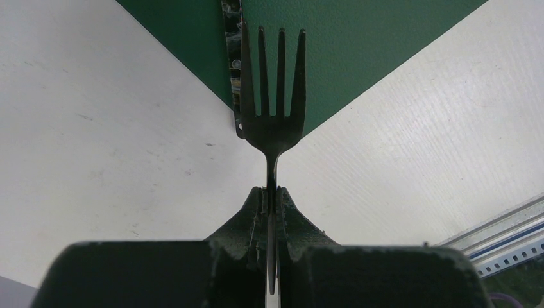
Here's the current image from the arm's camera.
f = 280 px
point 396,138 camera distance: 23.5 centimetres
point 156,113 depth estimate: 20.5 centimetres
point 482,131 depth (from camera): 23.7 centimetres
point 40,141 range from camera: 21.2 centimetres
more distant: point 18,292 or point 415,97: Point 18,292
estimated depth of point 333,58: 19.1 centimetres
